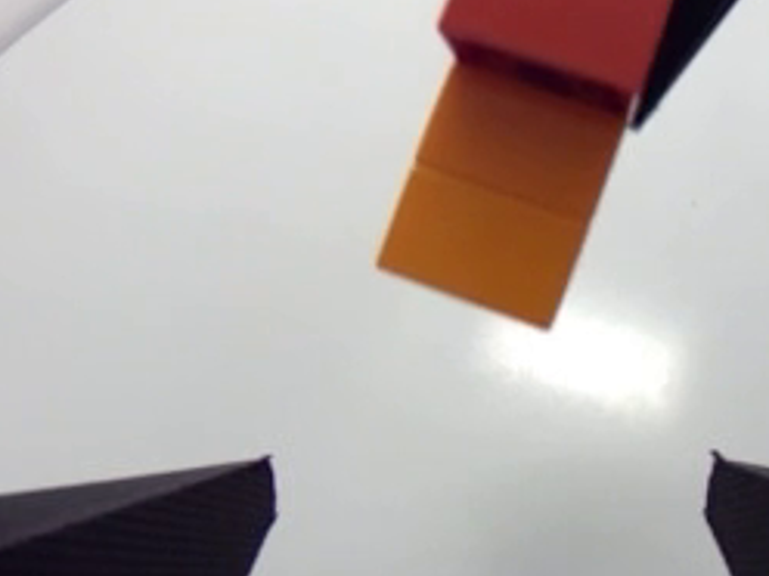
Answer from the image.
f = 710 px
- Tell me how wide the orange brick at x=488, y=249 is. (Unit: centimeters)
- Somewhere near 2 cm.
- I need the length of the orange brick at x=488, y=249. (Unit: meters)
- I make the orange brick at x=488, y=249 about 0.03 m.
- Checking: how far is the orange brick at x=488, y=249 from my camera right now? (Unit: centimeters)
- Roughly 11 cm from the viewpoint.
